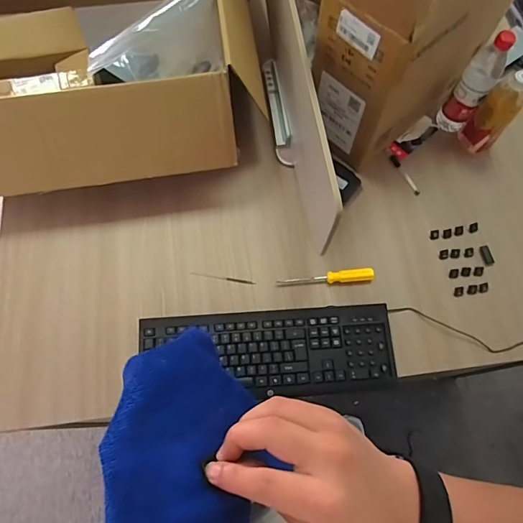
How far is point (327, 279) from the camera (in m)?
0.784
